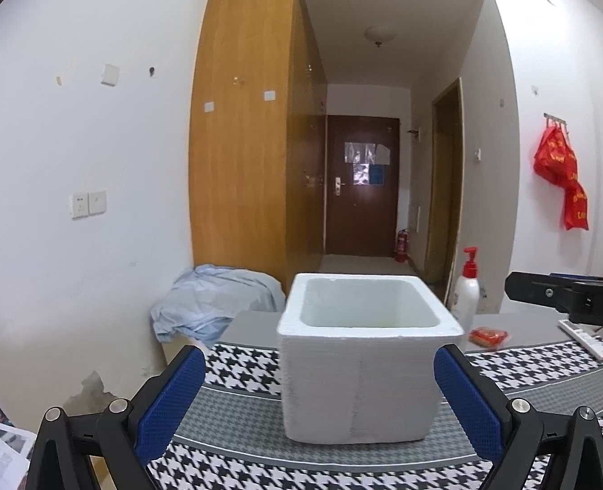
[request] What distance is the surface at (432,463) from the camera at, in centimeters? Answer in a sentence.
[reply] In camera coordinates, the surface at (432,463) has a depth of 21.4cm.
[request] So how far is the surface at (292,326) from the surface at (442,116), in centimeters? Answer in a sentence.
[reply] Between the surface at (292,326) and the surface at (442,116), the distance is 296.8cm.
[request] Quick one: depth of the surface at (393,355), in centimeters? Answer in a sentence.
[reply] The surface at (393,355) has a depth from the camera of 22.6cm.
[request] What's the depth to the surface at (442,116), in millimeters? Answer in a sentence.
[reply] The distance between the lens and the surface at (442,116) is 2387mm.
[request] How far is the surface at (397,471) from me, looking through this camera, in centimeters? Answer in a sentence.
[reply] Seen from the camera, the surface at (397,471) lies at a depth of 21.3cm.
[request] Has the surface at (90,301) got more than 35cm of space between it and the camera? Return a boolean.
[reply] true
